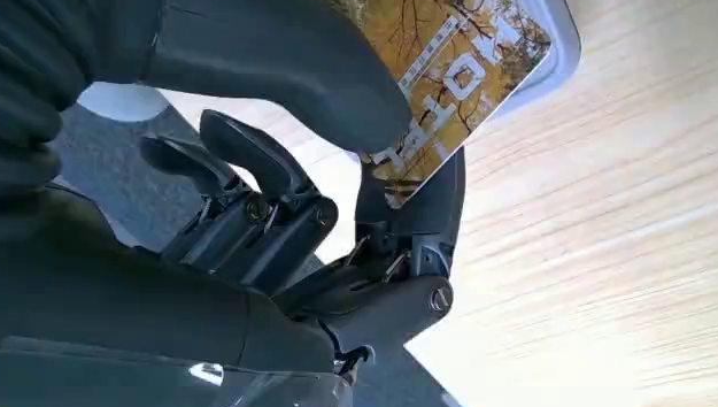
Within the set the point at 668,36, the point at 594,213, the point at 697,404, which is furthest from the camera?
the point at 697,404

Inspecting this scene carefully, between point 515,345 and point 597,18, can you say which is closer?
point 597,18

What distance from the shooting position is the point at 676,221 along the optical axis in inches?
7.60

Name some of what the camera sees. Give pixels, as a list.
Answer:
- yellow-brown card (433, 35)

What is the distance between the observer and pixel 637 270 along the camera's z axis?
21.4 cm

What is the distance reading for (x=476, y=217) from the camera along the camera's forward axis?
216mm

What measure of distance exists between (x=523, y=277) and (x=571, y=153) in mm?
73

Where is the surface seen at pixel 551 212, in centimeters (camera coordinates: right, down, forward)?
(8.2, 0.4, 20.4)

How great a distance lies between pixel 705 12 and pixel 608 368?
194 mm

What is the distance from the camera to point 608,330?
24.2cm

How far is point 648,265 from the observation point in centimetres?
21.1

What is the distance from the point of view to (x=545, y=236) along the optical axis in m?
0.213

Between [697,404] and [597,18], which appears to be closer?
[597,18]

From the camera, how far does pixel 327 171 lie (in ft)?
0.733

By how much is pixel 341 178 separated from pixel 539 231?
90 millimetres

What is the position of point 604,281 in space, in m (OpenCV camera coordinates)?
(0.114, 0.036, 0.222)

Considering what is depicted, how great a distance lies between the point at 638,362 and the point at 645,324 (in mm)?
32

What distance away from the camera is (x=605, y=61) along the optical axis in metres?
0.159
